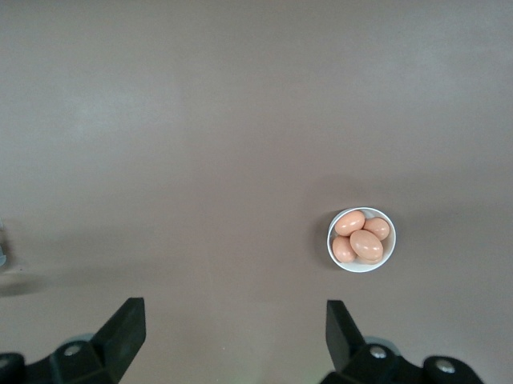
gripper lateral delta to the egg at (351, 222) (cm; count left as positive) ... -17.0
the white bowl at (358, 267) L-R distance from jaws (cm; count left as positive) ... -18.8
fingertips to the white bowl along approach axis (cm) ... 36.2
